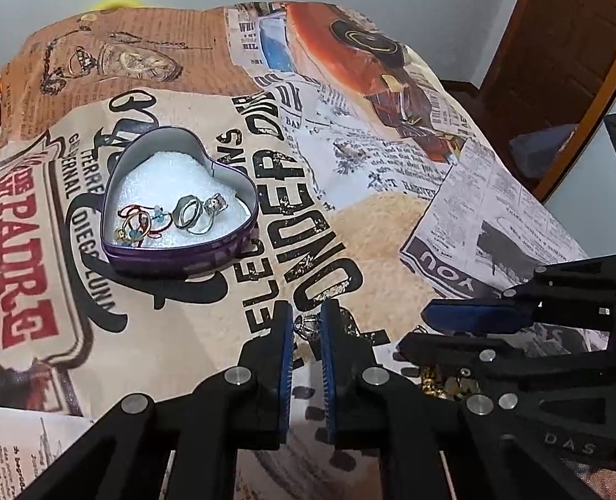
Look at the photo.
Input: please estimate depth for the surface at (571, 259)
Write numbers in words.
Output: Two hundred ninety-five millimetres.
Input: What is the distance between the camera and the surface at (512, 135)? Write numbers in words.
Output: One thousand six hundred fifty-nine millimetres.
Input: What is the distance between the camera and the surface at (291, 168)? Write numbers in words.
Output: Two hundred sixty-eight millimetres.
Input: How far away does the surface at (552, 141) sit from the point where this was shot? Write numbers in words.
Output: One thousand two hundred forty-seven millimetres.
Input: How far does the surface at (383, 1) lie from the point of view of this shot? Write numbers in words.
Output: One thousand two hundred forty-three millimetres.
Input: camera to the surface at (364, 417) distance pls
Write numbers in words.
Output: Seventy-two millimetres.
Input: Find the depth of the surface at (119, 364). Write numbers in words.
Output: One hundred fifty-one millimetres.
